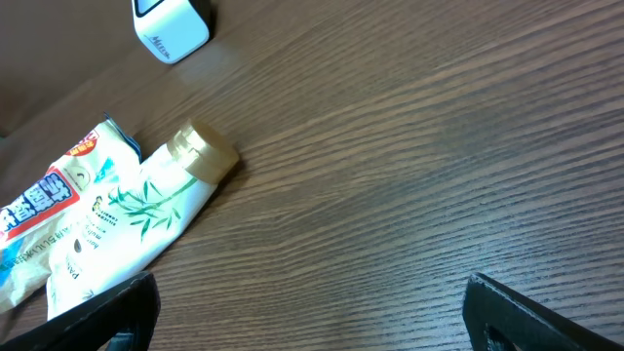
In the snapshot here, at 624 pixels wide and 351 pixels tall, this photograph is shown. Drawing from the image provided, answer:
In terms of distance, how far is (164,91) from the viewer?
1.355 ft

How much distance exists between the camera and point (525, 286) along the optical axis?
0.422ft

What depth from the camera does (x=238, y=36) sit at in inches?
15.00

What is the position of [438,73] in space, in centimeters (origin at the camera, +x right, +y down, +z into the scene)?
(8.3, -6.5, 20.3)

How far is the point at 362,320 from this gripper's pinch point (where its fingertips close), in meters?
0.07

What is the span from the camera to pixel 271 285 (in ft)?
0.62

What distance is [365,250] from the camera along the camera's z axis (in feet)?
0.56

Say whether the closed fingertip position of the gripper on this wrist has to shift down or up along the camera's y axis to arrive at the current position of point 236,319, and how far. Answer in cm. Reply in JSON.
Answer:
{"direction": "down", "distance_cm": 5.3}

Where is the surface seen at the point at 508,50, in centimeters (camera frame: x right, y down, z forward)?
(11.8, -7.3, 18.5)

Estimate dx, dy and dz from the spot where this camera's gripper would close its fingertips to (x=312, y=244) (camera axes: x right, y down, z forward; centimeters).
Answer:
(0.2, 0.7, 9.4)

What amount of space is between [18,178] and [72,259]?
1.515ft

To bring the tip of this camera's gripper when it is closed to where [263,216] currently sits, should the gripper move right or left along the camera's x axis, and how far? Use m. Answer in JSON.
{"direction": "left", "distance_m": 0.031}

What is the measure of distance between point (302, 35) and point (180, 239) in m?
0.22

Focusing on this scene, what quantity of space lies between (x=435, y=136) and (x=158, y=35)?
0.38 metres

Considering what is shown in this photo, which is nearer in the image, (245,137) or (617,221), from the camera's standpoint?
(617,221)

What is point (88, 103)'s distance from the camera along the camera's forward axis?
0.56 metres

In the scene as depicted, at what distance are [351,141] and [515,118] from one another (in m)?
0.09

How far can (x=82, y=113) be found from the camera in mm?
553

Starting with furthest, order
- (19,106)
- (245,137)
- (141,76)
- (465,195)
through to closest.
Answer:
(19,106), (141,76), (245,137), (465,195)

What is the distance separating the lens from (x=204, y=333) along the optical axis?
0.20 m

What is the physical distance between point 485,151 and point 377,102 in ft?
0.26

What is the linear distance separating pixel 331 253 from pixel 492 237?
82 mm

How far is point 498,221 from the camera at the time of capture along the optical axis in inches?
5.70

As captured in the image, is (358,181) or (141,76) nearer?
(358,181)

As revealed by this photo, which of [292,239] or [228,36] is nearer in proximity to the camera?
[292,239]

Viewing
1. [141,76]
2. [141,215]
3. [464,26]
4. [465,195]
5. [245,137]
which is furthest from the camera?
[141,76]

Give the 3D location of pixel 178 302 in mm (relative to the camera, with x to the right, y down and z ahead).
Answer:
(-91, 90, 219)
